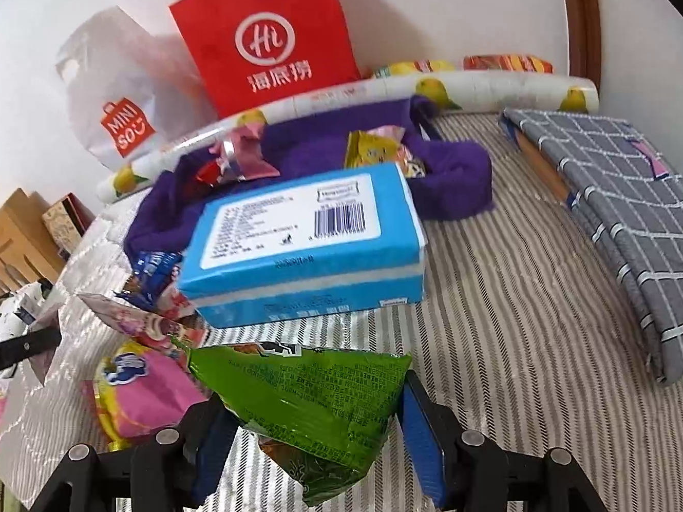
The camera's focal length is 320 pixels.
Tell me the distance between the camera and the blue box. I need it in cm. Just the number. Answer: 17.8
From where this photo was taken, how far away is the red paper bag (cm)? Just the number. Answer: 32.7
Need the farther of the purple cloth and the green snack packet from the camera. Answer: purple cloth
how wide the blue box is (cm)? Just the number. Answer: 9.9
